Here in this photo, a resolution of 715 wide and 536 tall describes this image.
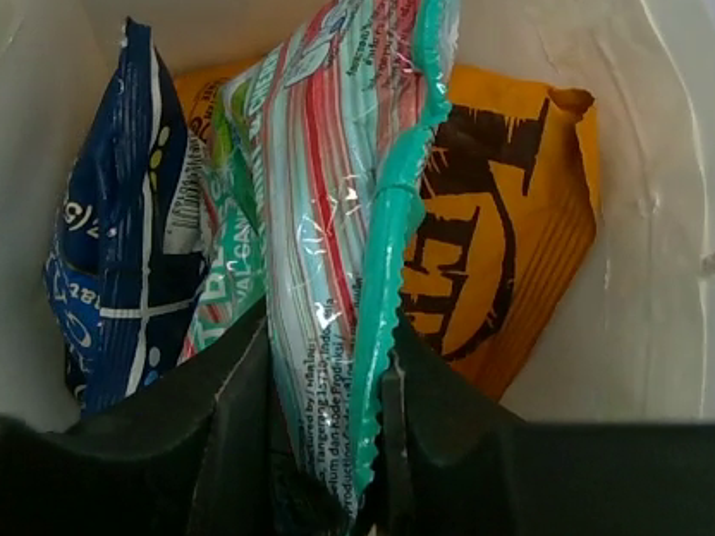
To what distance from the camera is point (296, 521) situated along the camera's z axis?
116mm

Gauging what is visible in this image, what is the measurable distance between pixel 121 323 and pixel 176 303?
1.7 centimetres

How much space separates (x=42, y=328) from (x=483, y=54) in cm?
17.6

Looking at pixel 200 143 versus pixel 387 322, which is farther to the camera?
pixel 200 143

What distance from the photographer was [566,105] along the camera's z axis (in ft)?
0.64

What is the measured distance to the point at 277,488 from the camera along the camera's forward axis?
0.385ft

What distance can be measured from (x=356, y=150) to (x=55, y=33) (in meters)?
0.13

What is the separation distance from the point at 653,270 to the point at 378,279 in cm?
10.3

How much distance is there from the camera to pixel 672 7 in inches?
6.37

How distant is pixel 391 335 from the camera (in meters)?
0.10

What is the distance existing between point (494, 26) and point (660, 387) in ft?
0.40

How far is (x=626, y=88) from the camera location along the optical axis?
179 mm

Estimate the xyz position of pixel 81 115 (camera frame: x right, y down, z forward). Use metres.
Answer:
(-0.093, -0.052, 0.225)

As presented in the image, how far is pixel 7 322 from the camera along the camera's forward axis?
208 millimetres

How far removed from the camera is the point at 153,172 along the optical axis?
0.18m

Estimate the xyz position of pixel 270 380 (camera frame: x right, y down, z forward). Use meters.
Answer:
(-0.015, 0.020, 0.120)

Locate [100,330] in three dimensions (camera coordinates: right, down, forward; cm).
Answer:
(-7.2, 1.7, 18.9)

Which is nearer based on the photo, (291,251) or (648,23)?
(291,251)

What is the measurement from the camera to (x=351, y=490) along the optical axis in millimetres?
104

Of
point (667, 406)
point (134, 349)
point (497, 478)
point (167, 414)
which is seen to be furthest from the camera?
point (134, 349)

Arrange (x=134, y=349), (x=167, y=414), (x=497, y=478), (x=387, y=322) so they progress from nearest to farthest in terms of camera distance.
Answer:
(x=497, y=478) < (x=167, y=414) < (x=387, y=322) < (x=134, y=349)

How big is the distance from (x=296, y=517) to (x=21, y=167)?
0.14m

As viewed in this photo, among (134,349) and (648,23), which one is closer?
(648,23)
